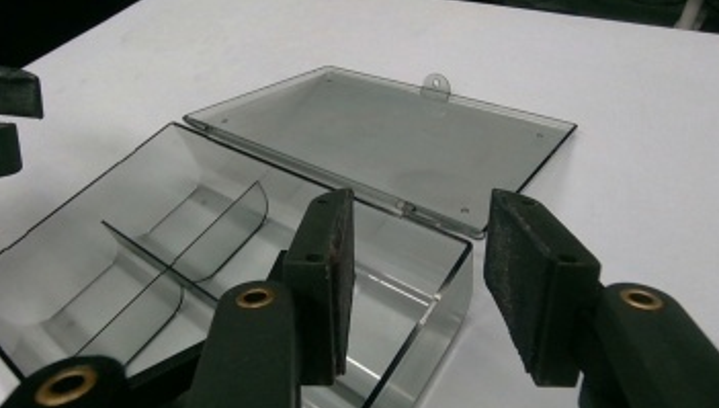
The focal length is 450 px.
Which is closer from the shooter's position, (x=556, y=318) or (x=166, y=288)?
(x=556, y=318)

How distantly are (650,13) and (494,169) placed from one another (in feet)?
5.425

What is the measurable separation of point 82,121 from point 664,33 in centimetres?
43.1

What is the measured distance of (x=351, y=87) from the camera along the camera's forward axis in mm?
317

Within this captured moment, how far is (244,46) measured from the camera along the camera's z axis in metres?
0.394

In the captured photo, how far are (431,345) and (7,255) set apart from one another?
19.0cm

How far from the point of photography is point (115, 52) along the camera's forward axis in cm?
44.1

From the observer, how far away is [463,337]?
17.9 cm

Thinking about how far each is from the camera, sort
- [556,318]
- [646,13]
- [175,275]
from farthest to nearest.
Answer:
[646,13] → [175,275] → [556,318]

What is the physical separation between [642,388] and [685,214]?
186mm

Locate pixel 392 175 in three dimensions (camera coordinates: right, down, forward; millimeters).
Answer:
(19, -16, 249)

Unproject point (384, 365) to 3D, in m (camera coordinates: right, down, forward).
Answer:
(0.010, 0.065, 0.177)

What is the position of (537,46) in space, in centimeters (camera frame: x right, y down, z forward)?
(12.5, -11.0, 30.5)

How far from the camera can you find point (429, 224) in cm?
16.4

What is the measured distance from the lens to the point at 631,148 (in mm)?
226

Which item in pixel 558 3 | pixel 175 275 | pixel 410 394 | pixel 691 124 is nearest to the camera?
pixel 410 394

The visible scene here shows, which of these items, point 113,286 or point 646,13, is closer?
point 113,286

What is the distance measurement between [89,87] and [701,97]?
460 mm

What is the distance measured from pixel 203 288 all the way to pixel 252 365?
18.0cm

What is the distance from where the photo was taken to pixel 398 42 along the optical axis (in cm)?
34.6

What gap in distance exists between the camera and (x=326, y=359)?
0.075m

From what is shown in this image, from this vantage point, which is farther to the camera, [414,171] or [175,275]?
[414,171]

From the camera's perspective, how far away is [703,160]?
21.1 cm
